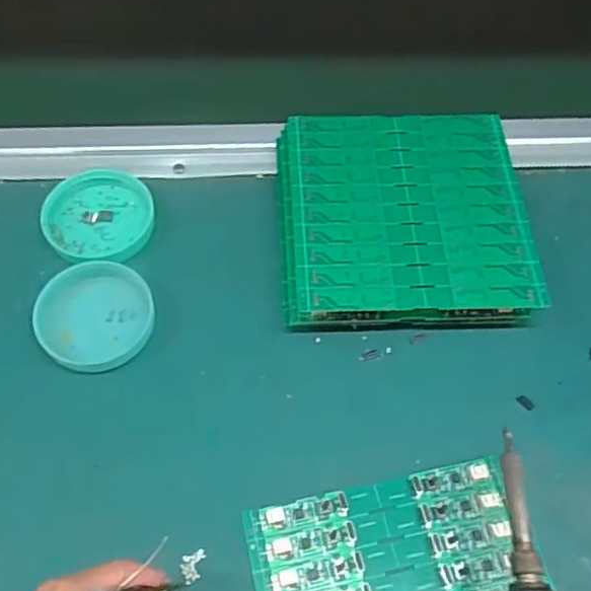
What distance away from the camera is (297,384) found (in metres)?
0.352

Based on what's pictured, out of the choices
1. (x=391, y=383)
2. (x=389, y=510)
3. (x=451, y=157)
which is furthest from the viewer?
(x=451, y=157)

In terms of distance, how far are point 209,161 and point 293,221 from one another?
9.5 cm

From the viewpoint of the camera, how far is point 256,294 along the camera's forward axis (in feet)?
1.249

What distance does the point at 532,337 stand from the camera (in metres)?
0.372

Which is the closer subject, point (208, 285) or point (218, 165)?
point (208, 285)

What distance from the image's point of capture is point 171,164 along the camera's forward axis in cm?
42.8

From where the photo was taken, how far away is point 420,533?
313 millimetres

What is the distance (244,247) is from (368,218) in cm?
7.9

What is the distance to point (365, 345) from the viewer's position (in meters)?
0.365

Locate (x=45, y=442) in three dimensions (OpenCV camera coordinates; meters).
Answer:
(-0.130, 0.076, 0.327)

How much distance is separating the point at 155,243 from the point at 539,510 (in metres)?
0.259

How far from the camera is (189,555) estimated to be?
11.84 inches

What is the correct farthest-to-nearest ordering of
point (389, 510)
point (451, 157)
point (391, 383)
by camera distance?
point (451, 157)
point (391, 383)
point (389, 510)

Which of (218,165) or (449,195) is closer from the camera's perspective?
(449,195)

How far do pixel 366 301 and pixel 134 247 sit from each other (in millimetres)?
146

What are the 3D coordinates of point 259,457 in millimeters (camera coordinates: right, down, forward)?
(-19, 85, 333)

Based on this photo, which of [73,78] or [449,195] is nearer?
[449,195]

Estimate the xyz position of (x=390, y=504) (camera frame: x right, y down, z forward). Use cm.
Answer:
(4.7, 10.3, 31.8)

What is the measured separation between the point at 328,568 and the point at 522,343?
0.166 m

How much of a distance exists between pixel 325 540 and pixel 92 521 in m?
0.116

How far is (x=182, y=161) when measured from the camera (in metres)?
0.430

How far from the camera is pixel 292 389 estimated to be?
13.80 inches
